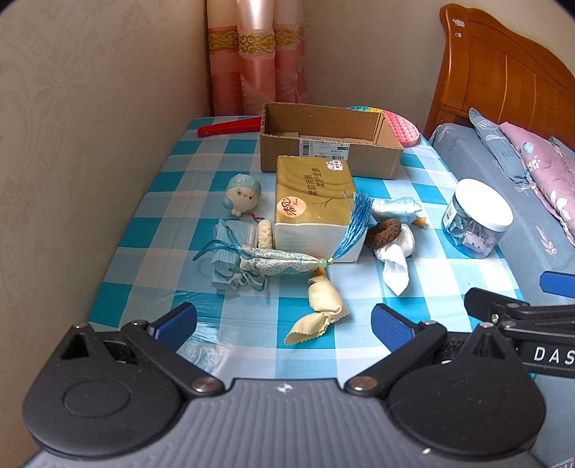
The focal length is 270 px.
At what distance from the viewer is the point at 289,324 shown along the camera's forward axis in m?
0.254

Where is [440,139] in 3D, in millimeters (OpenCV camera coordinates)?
(699, -459, 989)

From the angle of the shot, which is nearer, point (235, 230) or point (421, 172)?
point (235, 230)

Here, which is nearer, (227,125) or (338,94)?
(227,125)

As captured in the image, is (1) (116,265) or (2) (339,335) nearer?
(2) (339,335)

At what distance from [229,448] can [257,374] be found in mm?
196

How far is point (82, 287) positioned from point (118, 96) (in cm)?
24.7

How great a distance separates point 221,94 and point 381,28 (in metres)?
0.841

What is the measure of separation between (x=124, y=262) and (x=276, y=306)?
19.9cm

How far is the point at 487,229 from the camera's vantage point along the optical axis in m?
0.277

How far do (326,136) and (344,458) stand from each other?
0.530 metres

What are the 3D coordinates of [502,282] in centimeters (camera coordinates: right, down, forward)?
(31.1, 5.8, 28.5)

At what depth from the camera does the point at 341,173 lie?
0.321 m

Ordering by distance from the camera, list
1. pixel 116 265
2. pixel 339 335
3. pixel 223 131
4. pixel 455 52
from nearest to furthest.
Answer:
pixel 339 335, pixel 116 265, pixel 223 131, pixel 455 52

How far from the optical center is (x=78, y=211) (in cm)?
22.9

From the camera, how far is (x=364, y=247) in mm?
323

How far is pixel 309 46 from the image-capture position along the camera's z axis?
95.7 cm

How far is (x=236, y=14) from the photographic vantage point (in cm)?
48.9

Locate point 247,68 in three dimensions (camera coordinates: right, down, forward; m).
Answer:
(-0.091, -0.423, 0.552)

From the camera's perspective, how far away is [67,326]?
203mm

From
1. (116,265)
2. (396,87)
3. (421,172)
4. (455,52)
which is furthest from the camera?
(396,87)

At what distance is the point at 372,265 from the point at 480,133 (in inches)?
42.64

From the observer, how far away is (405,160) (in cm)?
48.5
